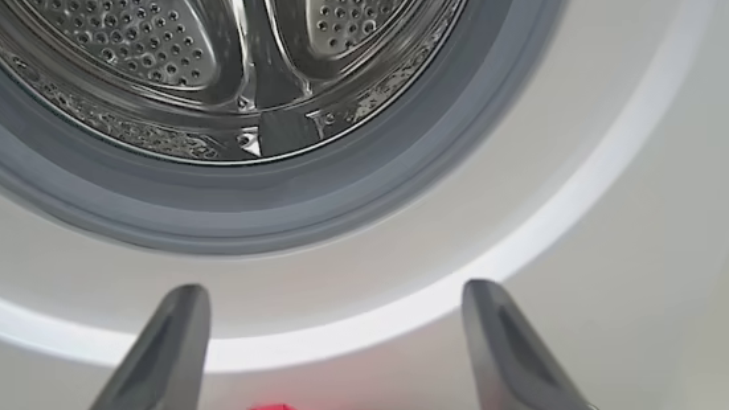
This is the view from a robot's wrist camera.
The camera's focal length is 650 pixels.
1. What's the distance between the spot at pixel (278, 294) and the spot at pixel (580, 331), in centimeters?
Around 21.1 centimeters
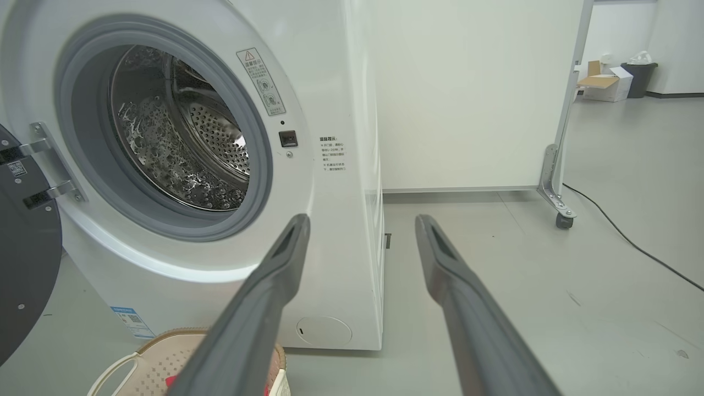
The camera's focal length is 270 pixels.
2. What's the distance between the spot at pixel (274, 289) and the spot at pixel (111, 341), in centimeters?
Around 88.6 centimeters
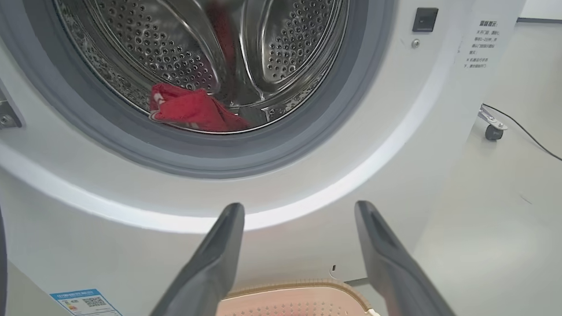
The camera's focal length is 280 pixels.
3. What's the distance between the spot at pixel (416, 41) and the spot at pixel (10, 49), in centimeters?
Around 35.1 centimeters
